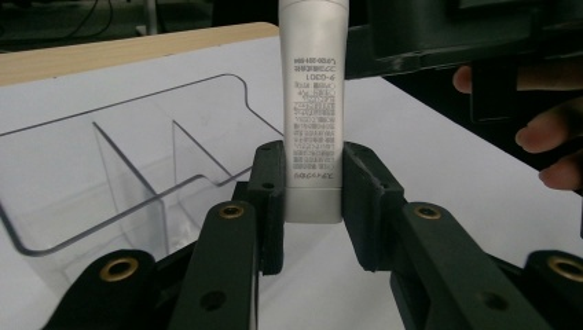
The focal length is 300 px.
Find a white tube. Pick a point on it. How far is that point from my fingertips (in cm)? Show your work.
Where the fingertips would meet: pixel (318, 170), depth ≈ 11.2 cm
White tube: pixel (312, 18), depth ≈ 8.3 cm
Forward = object depth − fingertip depth = 8.3 − 11.2 = -2.9 cm
Right of the fingertips ≈ -0.4 cm
Down from the fingertips ≈ -4.3 cm
Total distance = √(forward² + right² + down²) = √((-2.9)² + (-0.4)² + (-4.3)²) = 5.2 cm
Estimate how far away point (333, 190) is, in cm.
9.1
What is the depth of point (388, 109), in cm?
42.3
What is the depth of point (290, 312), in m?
0.20
